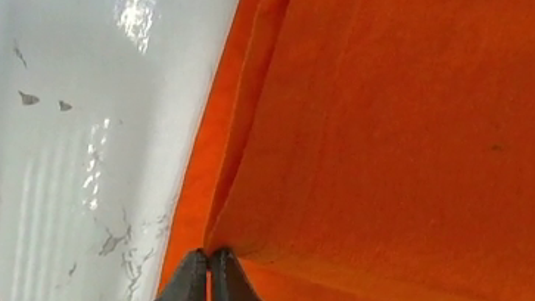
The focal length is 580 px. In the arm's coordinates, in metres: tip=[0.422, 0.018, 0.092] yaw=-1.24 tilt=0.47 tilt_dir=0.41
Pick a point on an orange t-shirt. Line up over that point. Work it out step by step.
Orange t-shirt: at (442, 86)
Spot straight below the gripper: (219, 160)
Error right in the picture ≈ 0.072 m
Error up in the picture ≈ 0.034 m
Picture right, in the arm's axes = (cos(yaw), sin(yaw)) = (cos(-1.24), sin(-1.24)) = (0.325, -0.946)
Picture up, in the arm's axes = (-sin(yaw), cos(yaw)) = (0.946, 0.325)
Move = error right × picture right + error up × picture up = 0.072 × (0.325, -0.946) + 0.034 × (0.946, 0.325) = (0.056, -0.057) m
Goal = tip + move = (0.422, 0.018) + (0.056, -0.057) = (0.478, -0.039) m
Distance to move = √(0.056² + (-0.057)²) = 0.080 m
Lined up already (within 0.02 m)? 0.080 ≥ 0.02, so no
